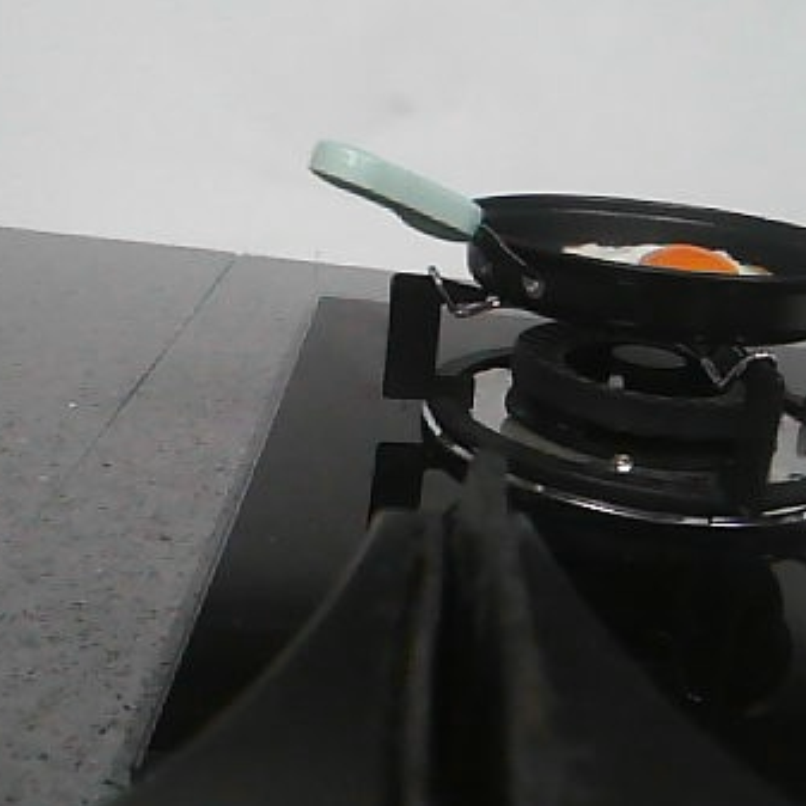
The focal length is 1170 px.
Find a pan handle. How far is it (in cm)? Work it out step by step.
Location: (426, 206)
Opposite edges: (312, 154), (477, 229)
Span in pixels = sqrt((477 - 312)^2 + (229 - 154)^2) = 181 px
Real span: about 6.2 cm
Distance = focal length * real span / span in pixels = 1170 * 6.2 / 181 = 40.1 cm
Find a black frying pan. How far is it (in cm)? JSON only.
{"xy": [687, 309], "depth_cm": 39.2}
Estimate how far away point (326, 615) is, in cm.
10.0
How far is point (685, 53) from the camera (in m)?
0.71
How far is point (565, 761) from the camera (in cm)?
7.2
